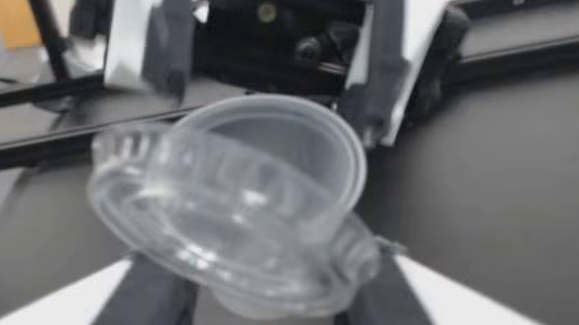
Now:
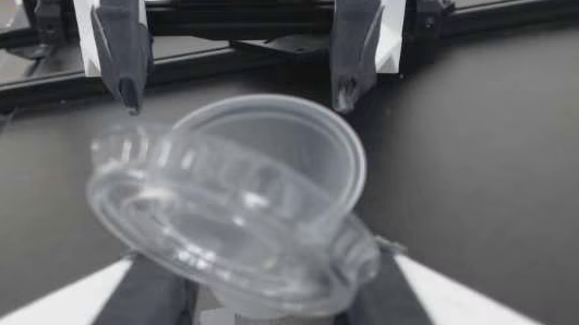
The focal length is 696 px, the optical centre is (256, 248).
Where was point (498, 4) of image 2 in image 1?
[503, 53]
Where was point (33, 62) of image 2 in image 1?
[58, 115]
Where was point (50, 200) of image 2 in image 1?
[74, 250]
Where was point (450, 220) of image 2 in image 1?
[458, 266]
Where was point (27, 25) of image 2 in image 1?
[53, 80]
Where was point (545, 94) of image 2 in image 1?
[550, 139]
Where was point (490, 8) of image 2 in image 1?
[495, 56]
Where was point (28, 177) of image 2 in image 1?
[53, 228]
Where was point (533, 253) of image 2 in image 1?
[538, 297]
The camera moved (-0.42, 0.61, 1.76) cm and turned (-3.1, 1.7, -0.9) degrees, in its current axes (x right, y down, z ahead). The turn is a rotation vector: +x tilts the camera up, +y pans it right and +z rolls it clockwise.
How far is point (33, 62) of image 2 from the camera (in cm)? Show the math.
Match in image 1: (58, 115)
Lens distortion: small
Without the rotation = (58, 115) rotated by (3.1, -1.7, 0.9) degrees = (35, 71)
Shift in y = 71 − 62 = 9 px, too small to triangulate
Depth ≈ 78.4 cm
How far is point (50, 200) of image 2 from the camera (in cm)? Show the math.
Match in image 1: (74, 250)
Lens distortion: small
Without the rotation = (74, 250) rotated by (3.1, -1.7, 0.9) degrees = (52, 209)
Shift in y = 209 − 200 = 9 px, too small to triangulate
Depth ≈ 50.9 cm
